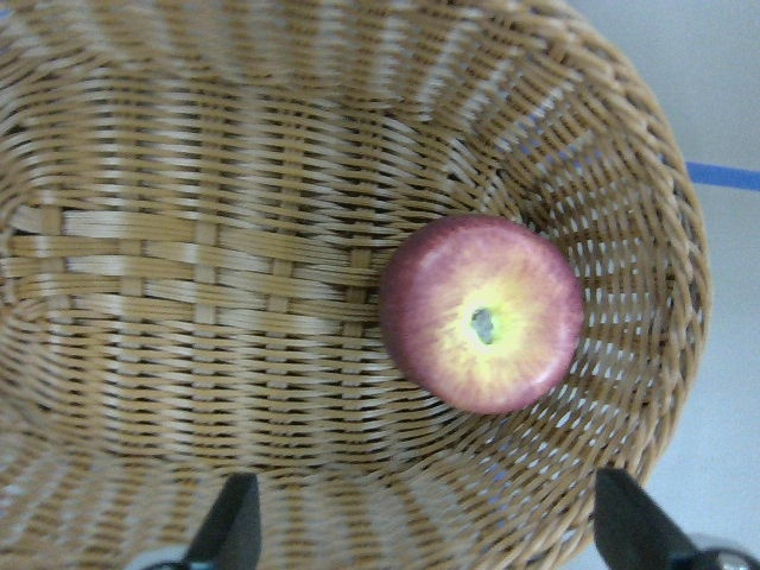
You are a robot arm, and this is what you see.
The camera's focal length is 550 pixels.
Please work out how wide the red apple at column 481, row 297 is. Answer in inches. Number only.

3.1

